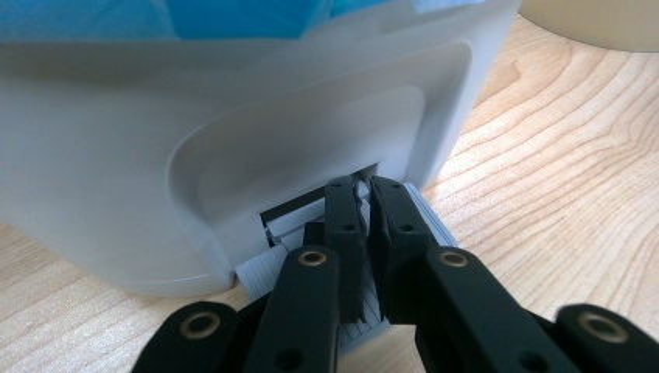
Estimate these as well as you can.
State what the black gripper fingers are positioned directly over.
the grey ribbed pedal

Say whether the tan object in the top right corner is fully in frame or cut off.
cut off by the frame

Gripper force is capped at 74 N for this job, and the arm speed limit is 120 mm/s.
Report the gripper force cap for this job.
74 N

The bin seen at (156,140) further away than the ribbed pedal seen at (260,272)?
no

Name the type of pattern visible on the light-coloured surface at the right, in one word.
woodgrain

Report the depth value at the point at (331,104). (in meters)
approx. 0.066 m

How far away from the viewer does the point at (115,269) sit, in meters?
approx. 0.077 m

